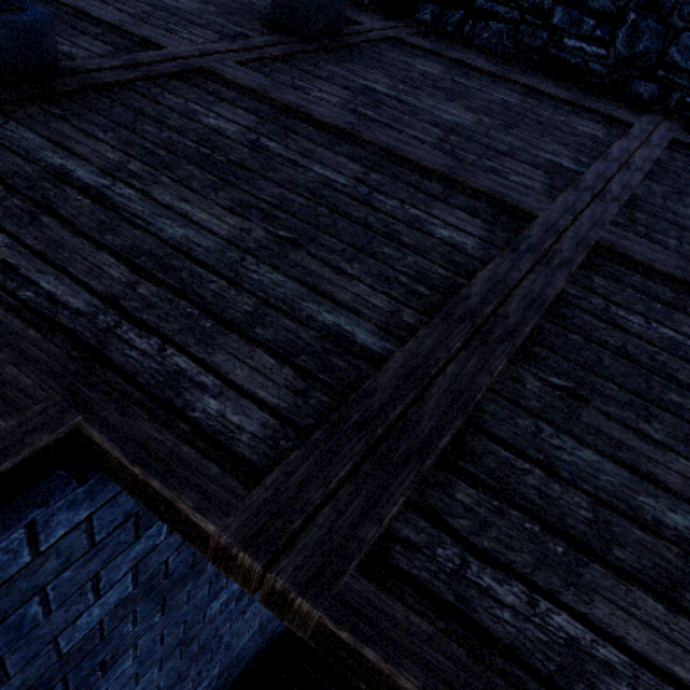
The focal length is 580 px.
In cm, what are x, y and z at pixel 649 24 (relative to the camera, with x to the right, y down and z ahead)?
(306, -324, 638)

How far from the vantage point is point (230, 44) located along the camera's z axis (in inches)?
191

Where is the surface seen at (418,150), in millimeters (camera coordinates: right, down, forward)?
(463, -1263, 3928)

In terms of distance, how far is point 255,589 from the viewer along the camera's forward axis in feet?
4.77

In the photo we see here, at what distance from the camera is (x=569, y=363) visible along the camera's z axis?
2471 millimetres

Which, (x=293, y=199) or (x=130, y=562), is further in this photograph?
(x=293, y=199)

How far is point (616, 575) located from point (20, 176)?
2841 mm

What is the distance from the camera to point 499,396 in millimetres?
2193

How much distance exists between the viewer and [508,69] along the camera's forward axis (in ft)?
21.7

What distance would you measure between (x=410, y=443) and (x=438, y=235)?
157 cm

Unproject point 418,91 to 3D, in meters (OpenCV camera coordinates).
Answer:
(0.60, -2.16, 5.17)

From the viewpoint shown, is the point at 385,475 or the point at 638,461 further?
the point at 638,461

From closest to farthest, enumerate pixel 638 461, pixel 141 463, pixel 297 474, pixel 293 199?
pixel 141 463 → pixel 297 474 → pixel 638 461 → pixel 293 199

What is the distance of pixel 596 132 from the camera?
17.6 feet

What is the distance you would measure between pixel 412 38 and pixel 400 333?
5.41 meters

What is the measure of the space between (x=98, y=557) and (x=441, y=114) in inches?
164

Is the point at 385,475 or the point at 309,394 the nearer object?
the point at 385,475

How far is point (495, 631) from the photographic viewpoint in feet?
4.78

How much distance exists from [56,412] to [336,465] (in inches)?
32.6

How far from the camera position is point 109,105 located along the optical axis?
3450 millimetres

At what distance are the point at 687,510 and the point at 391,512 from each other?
1.05m

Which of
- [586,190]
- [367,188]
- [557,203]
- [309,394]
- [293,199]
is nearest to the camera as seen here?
[309,394]

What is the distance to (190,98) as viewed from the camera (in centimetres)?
386
